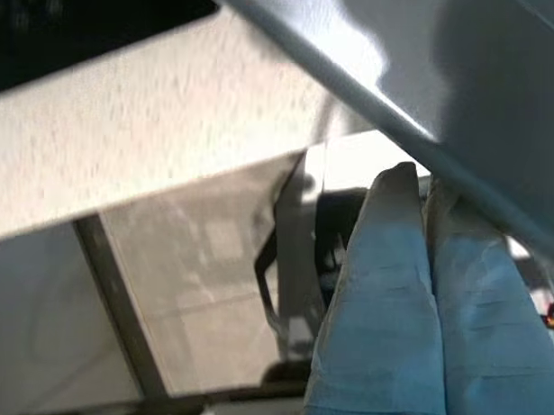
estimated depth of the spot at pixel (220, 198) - 127 cm
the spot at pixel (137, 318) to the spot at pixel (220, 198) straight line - 37 cm
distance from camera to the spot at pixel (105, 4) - 41 cm
